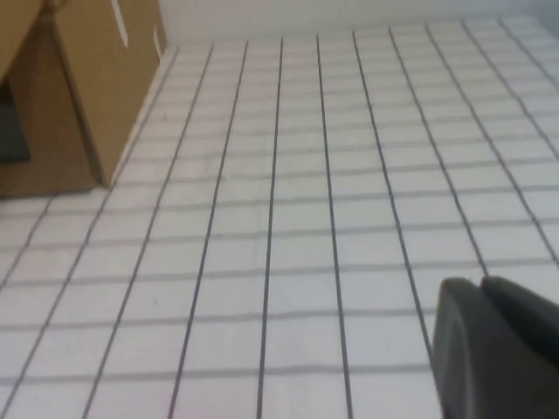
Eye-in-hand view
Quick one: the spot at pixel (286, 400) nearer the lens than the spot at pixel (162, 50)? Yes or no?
yes
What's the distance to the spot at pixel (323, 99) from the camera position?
That's 0.58 metres.
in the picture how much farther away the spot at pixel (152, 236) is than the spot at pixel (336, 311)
About 0.08 metres further away.
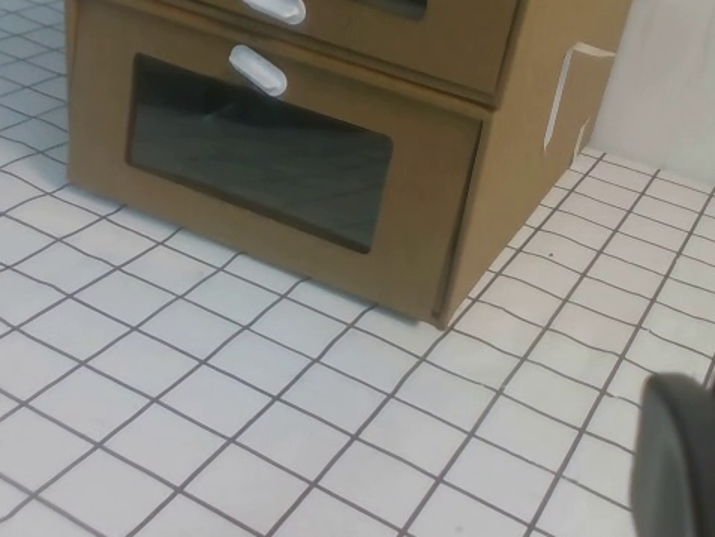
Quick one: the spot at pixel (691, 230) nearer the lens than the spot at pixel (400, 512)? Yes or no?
no
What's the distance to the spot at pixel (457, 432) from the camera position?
That's 0.47 metres.
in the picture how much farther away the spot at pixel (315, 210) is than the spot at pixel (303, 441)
About 0.10 metres further away.
